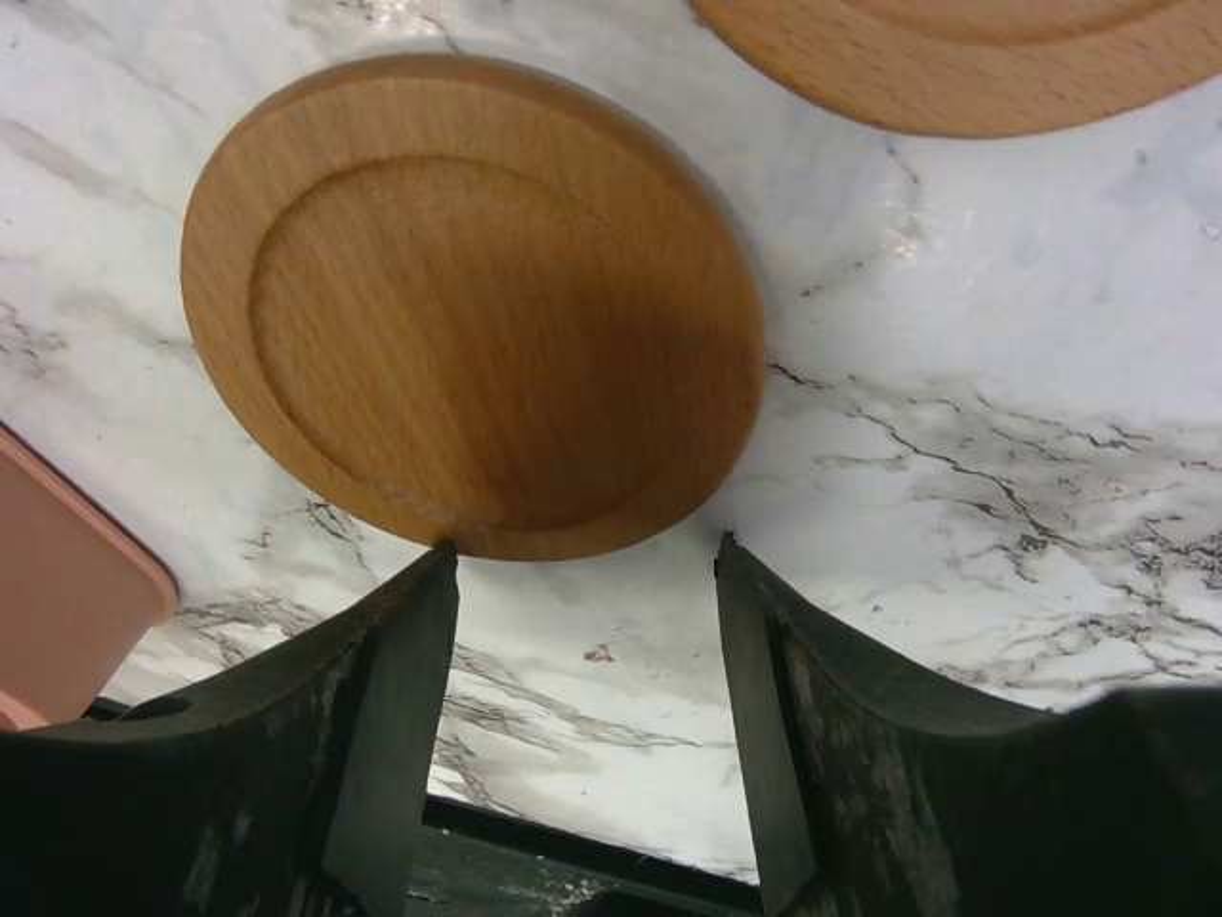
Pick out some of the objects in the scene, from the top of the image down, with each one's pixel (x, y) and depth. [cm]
- round wooden plate: [940, 67]; 8.3 cm
- round wooden plate: [478, 304]; 11.0 cm
- pink plastic tray: [79, 593]; 15.7 cm

